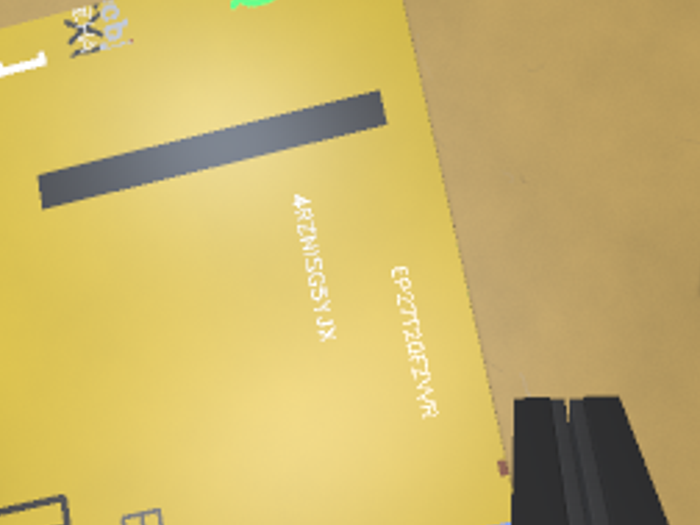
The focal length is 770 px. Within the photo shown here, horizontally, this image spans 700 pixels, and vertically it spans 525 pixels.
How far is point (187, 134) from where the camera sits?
274 mm

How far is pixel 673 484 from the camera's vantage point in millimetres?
229

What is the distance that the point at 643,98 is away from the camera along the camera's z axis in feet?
0.766

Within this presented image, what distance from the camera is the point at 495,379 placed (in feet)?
0.803
